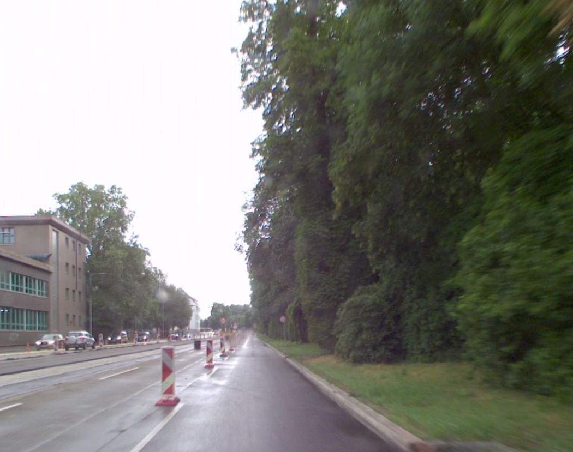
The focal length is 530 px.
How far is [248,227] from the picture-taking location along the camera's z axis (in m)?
48.2

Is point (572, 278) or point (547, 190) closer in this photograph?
point (572, 278)

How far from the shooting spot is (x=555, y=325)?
9.94 meters

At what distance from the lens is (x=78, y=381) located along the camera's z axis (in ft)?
47.2

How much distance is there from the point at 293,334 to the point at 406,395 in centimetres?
5356

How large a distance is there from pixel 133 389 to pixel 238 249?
3449 cm

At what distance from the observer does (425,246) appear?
18.8m

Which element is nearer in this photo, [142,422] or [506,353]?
[142,422]

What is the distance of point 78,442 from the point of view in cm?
637

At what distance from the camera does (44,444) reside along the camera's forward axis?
6228mm

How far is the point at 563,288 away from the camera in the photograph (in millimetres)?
9376

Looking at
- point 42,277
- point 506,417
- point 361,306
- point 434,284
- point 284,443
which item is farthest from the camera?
point 42,277

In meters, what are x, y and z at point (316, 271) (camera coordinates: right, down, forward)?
(1.36, 2.28, 26.04)

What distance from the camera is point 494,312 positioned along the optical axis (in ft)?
32.3

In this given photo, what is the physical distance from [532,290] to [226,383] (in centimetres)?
825

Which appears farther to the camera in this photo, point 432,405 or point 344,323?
point 344,323

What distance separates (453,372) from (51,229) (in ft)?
217

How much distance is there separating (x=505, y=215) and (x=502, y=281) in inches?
49.8

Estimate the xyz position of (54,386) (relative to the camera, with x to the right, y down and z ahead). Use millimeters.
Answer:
(-6186, 4157, 13018)

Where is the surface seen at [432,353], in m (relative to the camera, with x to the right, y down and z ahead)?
(4.93, 4.37, 18.14)

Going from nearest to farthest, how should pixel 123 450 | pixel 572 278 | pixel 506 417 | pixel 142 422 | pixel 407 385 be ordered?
pixel 123 450 < pixel 506 417 < pixel 142 422 < pixel 572 278 < pixel 407 385

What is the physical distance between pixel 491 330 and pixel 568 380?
2.70 meters

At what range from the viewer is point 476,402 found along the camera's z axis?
858 centimetres
